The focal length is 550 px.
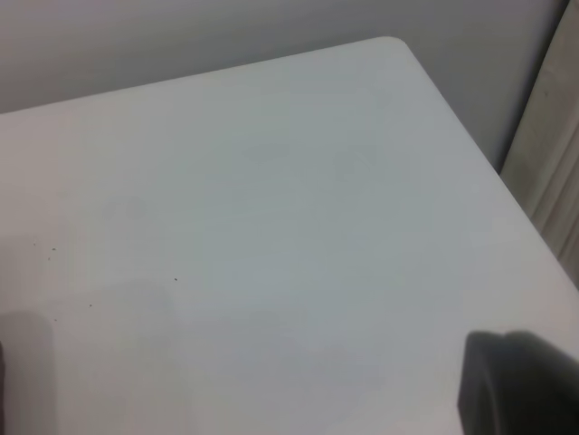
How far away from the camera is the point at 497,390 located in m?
0.099

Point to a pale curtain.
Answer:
(551, 154)

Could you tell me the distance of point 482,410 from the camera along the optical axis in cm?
10.9

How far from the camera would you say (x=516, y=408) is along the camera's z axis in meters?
0.090

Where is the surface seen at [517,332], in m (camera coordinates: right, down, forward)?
(0.172, 0.081, 0.410)

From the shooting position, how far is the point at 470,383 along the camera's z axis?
12.0 cm

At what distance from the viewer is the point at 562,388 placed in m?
0.098

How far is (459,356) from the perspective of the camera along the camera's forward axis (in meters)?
0.397

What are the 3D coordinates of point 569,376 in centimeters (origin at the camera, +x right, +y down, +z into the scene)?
(5.2, 2.8, 10.1)

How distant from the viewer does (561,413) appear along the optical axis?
8.9 centimetres

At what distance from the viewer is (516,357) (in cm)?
10.9
